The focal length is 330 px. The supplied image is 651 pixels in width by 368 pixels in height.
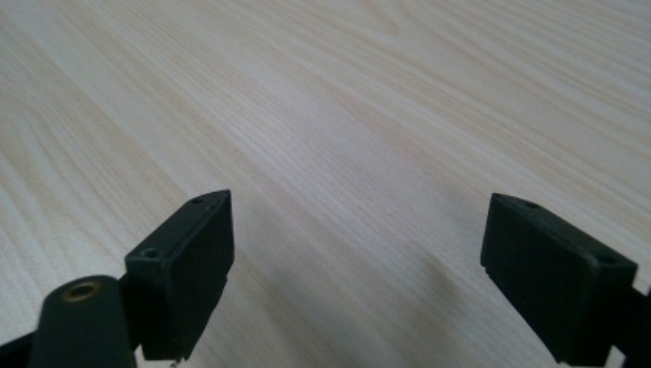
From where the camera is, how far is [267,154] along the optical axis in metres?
0.139

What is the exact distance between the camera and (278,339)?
4.27 inches

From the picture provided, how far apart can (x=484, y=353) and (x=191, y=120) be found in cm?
14.4

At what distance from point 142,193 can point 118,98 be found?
2.07 inches

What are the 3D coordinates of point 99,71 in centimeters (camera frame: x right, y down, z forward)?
(-10.8, -5.4, 15.9)

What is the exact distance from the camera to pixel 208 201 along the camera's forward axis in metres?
0.085

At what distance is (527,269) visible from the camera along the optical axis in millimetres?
77

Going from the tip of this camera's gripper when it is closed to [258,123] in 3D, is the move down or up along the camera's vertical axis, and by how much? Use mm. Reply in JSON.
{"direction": "up", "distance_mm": 33}

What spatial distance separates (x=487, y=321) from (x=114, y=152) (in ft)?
0.515

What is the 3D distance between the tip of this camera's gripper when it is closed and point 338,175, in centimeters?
2.5

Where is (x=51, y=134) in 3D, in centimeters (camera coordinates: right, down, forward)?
(-11.8, -2.1, 14.2)

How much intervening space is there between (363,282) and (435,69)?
10.8 cm

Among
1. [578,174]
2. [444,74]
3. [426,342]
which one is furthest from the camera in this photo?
[444,74]

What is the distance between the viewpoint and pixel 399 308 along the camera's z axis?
0.113 meters

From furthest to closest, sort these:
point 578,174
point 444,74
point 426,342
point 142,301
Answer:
point 444,74, point 578,174, point 426,342, point 142,301

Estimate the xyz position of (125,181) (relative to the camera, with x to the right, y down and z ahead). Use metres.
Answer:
(-0.080, -0.001, 0.133)

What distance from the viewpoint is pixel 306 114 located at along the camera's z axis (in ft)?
0.488

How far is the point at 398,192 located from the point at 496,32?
111mm

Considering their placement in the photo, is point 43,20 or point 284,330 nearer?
point 284,330

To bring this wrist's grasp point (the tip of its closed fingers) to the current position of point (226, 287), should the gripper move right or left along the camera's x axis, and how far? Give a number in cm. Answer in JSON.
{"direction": "left", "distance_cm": 4.3}

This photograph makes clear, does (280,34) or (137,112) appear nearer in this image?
(137,112)

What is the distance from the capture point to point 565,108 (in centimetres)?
15.3

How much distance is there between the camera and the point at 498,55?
0.167 m

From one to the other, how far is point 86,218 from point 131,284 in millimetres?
84

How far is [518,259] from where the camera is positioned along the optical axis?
0.081 m

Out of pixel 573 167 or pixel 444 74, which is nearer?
pixel 573 167

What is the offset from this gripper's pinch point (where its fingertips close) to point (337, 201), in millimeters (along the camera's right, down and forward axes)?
(-4, 0, 18)
